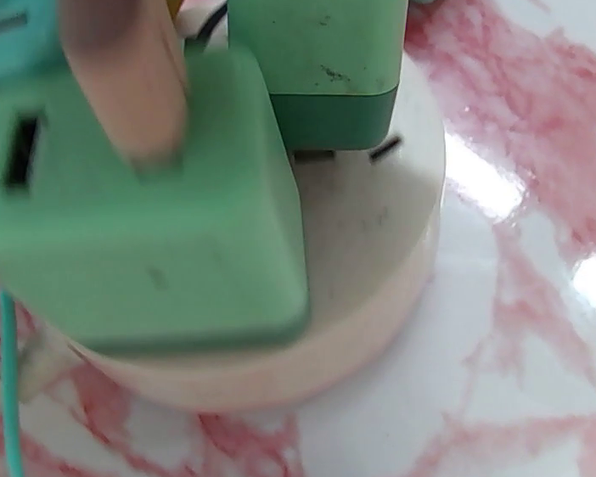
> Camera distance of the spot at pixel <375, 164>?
Its depth is about 11.6 cm.
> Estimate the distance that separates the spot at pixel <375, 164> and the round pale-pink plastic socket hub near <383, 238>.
~1.6 cm
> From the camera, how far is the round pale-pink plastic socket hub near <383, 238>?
Around 11.1 cm.
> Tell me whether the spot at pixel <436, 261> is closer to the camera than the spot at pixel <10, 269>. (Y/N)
N
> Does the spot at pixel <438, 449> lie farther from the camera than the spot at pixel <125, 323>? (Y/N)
Y
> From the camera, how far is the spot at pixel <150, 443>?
Approximately 12.8 cm.
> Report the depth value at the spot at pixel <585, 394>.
About 12.6 cm.
